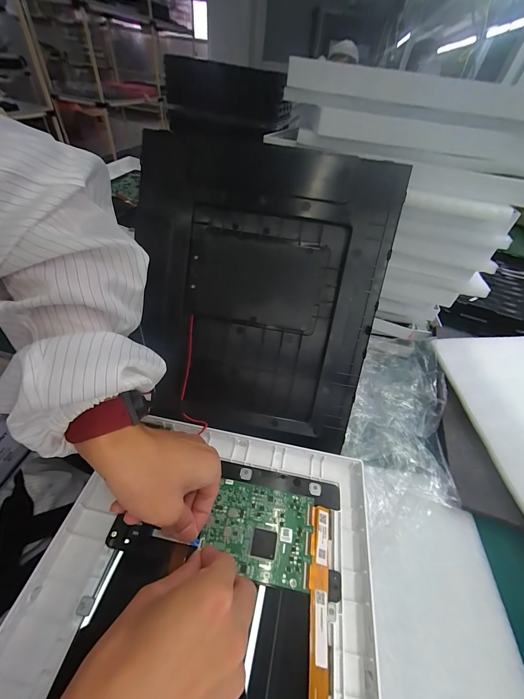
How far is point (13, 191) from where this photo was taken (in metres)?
0.164

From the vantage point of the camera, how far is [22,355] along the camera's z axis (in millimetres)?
157

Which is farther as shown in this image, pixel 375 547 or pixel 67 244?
pixel 375 547

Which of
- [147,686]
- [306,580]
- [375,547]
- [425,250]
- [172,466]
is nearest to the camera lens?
[147,686]

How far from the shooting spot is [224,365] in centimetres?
30.6

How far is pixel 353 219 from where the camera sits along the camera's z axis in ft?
0.842

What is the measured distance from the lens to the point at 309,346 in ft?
0.947

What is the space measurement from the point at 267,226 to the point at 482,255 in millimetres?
217

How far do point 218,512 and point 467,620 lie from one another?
0.218 metres

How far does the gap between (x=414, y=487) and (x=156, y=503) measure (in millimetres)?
249

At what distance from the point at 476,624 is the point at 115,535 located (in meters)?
0.301

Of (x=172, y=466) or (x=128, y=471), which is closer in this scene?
(x=128, y=471)

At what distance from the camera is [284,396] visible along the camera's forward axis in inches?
11.92

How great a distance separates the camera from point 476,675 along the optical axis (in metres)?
0.204

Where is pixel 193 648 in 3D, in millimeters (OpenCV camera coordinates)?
(-34, 148, 140)

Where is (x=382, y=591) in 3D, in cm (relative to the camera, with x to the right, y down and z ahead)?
(9.9, 20.0, 23.3)

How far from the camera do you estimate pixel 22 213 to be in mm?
165

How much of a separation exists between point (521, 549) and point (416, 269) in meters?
0.301

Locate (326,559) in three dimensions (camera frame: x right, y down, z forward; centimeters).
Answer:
(5.4, 17.7, 23.8)

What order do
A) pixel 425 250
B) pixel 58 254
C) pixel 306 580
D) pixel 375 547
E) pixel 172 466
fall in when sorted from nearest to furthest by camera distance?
pixel 58 254 < pixel 172 466 < pixel 306 580 < pixel 375 547 < pixel 425 250

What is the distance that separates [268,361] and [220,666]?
218 millimetres

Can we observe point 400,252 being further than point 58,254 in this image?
Yes

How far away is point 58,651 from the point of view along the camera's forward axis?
0.193 metres
